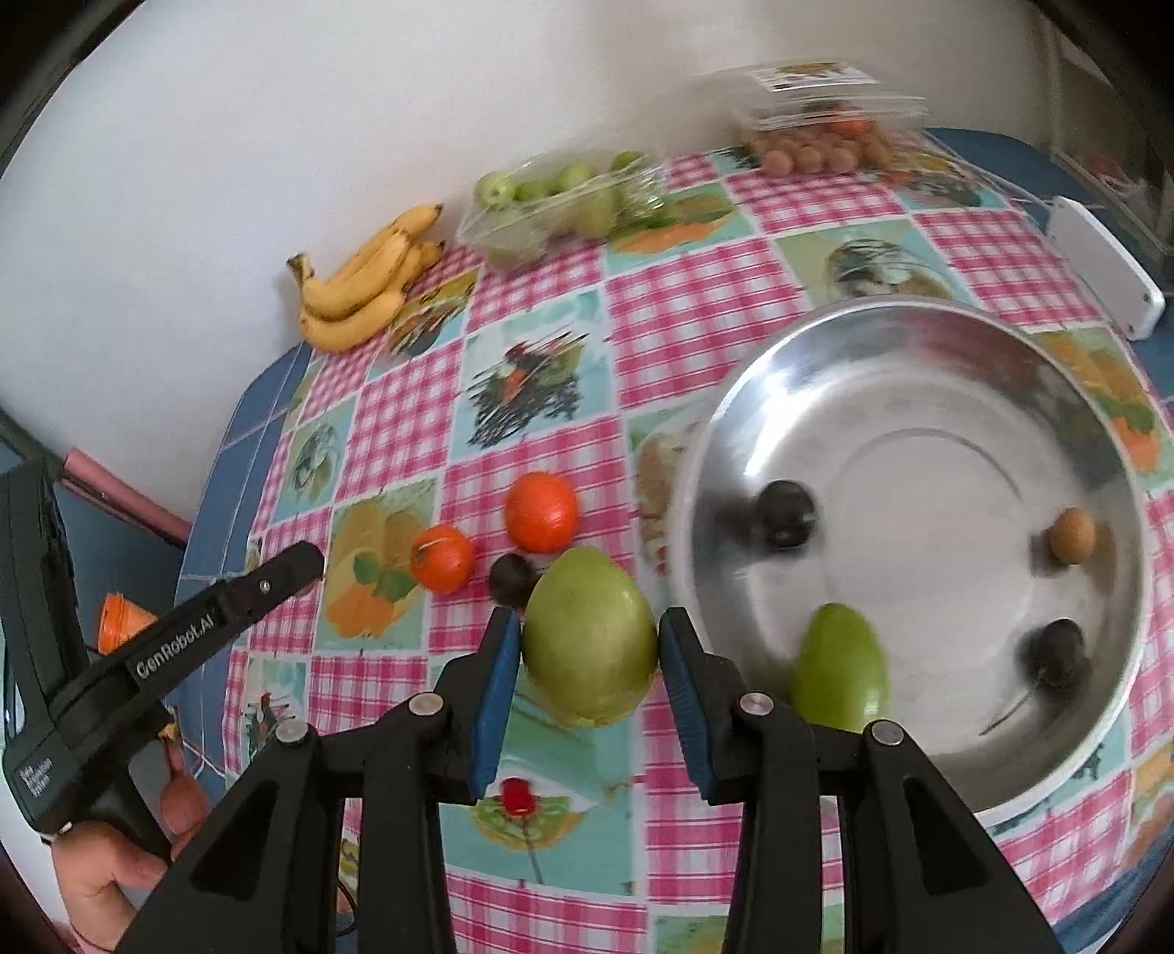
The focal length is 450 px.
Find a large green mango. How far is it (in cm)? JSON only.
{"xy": [589, 637], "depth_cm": 10.9}
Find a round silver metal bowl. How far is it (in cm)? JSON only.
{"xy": [954, 346], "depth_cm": 15.8}
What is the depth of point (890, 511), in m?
0.17
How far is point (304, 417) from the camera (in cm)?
42.6
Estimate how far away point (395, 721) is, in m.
0.07
